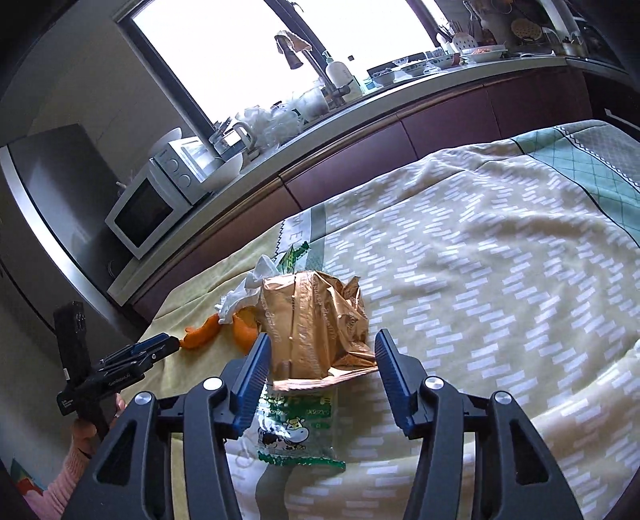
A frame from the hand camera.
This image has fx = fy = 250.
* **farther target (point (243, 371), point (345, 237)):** Point (345, 237)
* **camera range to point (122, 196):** 654mm
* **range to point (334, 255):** 245mm
